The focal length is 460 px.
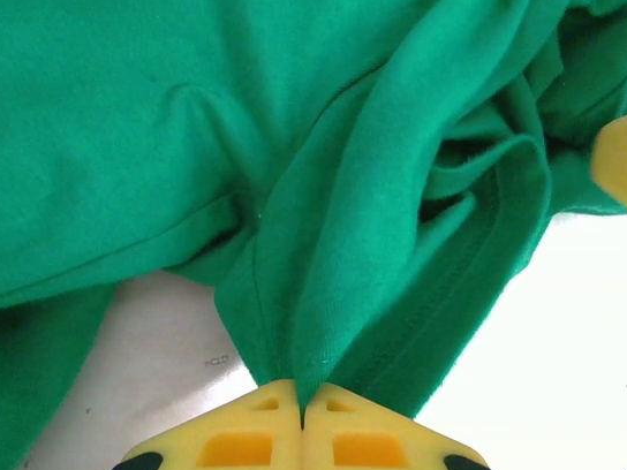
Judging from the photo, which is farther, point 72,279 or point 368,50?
point 368,50

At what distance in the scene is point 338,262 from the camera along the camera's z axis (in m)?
0.087

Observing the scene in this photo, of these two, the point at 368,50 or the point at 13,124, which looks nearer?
the point at 13,124

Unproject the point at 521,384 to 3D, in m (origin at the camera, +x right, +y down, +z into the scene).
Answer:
(0.084, 0.060, 0.183)

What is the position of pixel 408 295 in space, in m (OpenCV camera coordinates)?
(0.026, 0.016, 0.124)

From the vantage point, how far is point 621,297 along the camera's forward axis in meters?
0.226

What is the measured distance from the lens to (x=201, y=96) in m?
0.108

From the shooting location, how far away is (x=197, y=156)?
110mm

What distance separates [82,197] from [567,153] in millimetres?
151

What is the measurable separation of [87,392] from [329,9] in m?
0.114

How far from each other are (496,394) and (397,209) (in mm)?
118

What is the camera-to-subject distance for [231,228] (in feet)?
0.389

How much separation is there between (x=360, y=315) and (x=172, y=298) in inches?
2.37

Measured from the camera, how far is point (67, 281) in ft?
0.314

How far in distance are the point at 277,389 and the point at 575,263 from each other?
18.2 centimetres

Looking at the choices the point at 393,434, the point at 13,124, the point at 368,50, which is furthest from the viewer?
the point at 368,50

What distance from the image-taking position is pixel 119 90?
101 millimetres

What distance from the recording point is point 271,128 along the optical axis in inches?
4.48

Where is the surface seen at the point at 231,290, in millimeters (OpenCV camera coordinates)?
(-20, 13, 109)

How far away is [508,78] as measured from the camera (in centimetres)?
12.9

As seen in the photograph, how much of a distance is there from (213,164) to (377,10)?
0.060 m

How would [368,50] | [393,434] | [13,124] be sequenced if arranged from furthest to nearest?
[368,50] > [13,124] > [393,434]

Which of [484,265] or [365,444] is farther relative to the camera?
[484,265]
